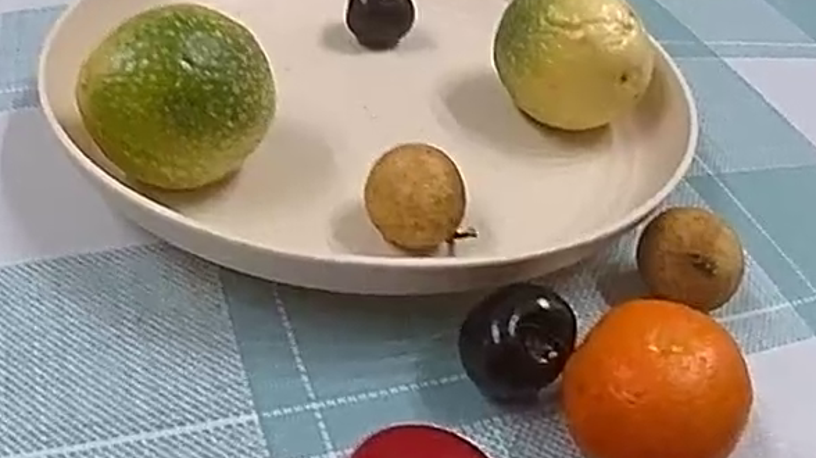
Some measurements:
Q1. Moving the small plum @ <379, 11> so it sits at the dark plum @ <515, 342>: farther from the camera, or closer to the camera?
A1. Closer

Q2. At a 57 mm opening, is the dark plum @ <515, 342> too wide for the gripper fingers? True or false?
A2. False

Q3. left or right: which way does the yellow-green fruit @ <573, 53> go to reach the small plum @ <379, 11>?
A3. Left

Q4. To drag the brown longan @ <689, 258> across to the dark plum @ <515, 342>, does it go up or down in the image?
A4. Down

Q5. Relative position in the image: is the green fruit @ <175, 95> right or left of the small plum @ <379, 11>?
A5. Left

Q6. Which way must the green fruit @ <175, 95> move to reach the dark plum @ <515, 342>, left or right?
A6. Right

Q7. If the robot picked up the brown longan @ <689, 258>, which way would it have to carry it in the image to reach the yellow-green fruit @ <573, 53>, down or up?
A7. Up

